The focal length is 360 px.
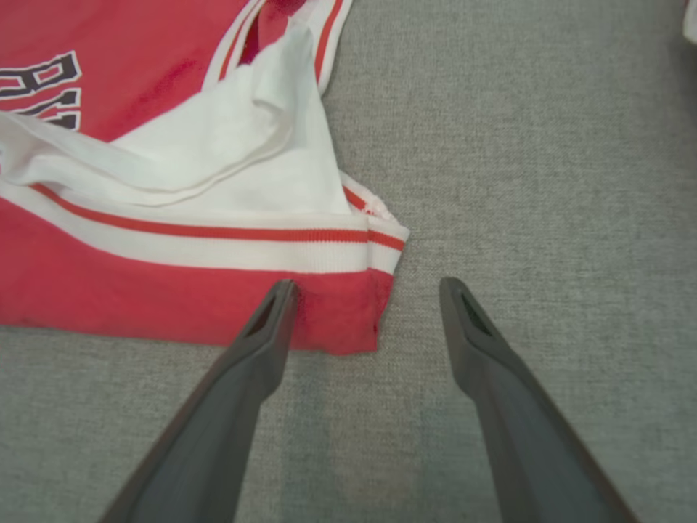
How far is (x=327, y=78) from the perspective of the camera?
150 millimetres

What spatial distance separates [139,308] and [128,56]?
0.13 metres

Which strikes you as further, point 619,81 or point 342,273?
point 619,81

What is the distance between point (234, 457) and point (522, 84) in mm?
160

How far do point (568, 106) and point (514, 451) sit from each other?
132mm

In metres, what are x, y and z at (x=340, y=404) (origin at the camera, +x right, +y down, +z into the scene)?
(-0.003, 0.045, 0.112)

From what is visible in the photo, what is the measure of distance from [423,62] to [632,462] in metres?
0.16

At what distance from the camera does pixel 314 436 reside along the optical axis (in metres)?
0.11

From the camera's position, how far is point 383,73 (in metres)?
0.15

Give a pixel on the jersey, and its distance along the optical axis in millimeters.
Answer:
(107, 290), 127 millimeters

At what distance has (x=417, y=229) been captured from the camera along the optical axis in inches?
4.96

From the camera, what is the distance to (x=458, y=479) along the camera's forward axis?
10.3 centimetres

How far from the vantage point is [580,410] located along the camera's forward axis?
0.340 feet

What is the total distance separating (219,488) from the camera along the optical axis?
62 millimetres

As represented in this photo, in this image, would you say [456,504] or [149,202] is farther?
[149,202]

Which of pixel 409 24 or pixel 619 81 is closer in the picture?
pixel 619 81

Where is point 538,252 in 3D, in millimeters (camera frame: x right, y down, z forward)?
(63, -3, 119)

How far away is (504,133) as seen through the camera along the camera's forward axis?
135 millimetres
